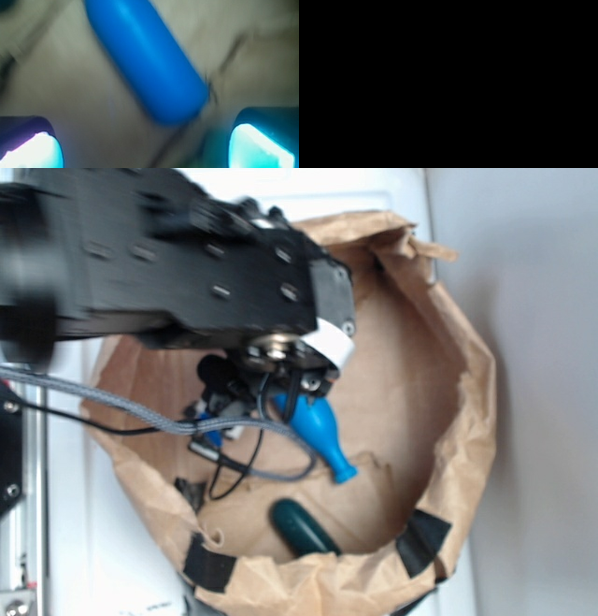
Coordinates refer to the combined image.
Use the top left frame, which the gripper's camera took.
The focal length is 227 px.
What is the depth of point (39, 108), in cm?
13.1
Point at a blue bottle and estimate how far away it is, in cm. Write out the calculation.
Position in the image: (134, 38)
Edge pixels: (100, 42), (152, 7)
Size in the image = √((152 − 100)² + (42 − 7)²) = 63 px
Actual size ≈ 3.1 cm
Distance = focal length × actual size / size in the image = 227 × 3.1 / 63 = 11.2 cm
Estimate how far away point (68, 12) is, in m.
0.130
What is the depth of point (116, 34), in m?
0.108
